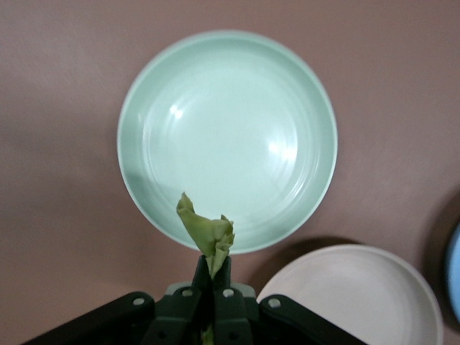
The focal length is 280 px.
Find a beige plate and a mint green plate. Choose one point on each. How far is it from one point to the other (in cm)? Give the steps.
Beige plate: pixel (352, 298), depth ≈ 28.9 cm
Mint green plate: pixel (227, 140), depth ≈ 26.9 cm
Difference across the image ≈ 20.8 cm
Depth difference = 28.9 − 26.9 = 2.0 cm
Distance = √(difference across the image² + depth difference²) = √(20.8² + 2.0²) = 20.9 cm
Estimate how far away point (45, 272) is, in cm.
28.2
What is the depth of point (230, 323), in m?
0.09
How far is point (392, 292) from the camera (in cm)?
28.6
